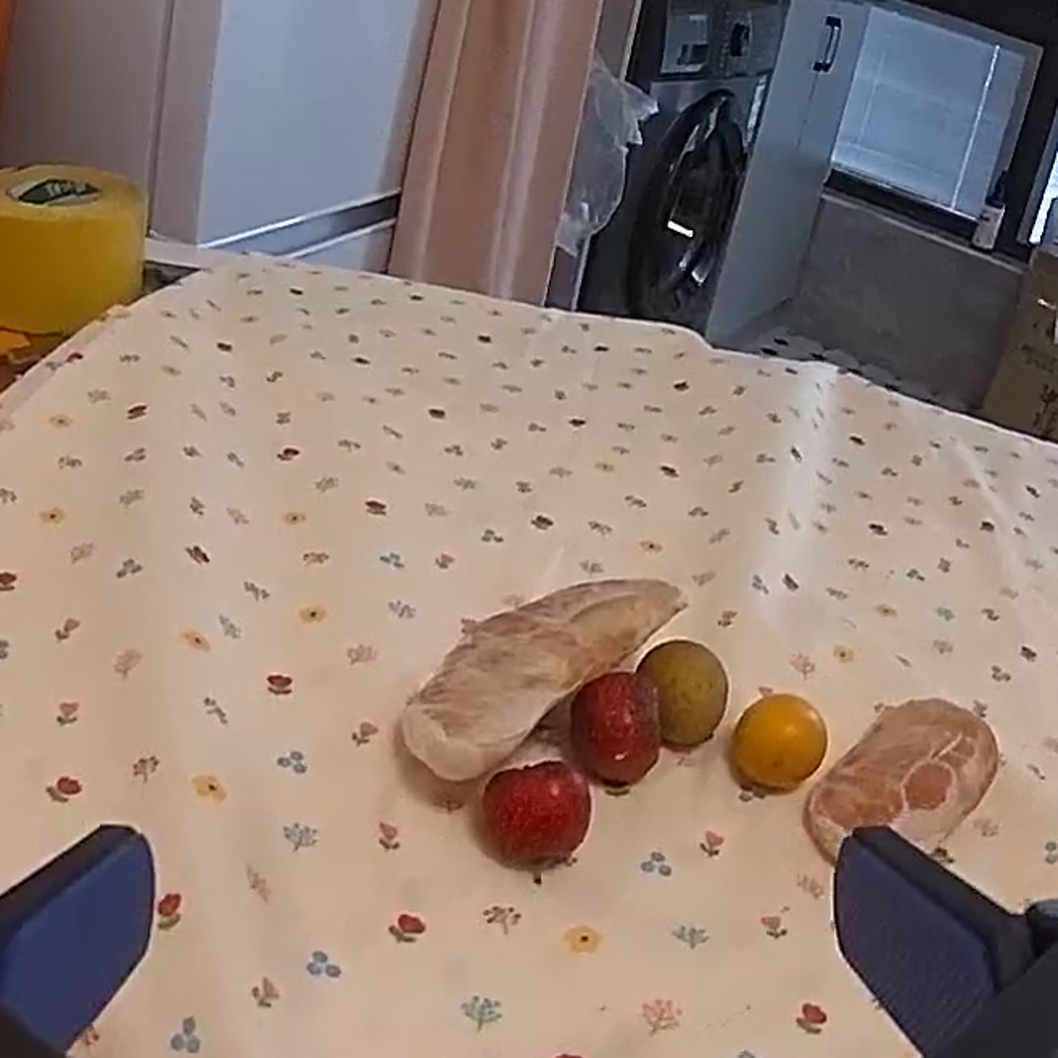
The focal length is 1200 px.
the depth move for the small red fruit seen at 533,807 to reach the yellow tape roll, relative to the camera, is farther
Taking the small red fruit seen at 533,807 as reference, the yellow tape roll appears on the left side in the photo.
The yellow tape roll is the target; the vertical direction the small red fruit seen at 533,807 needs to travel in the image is up.
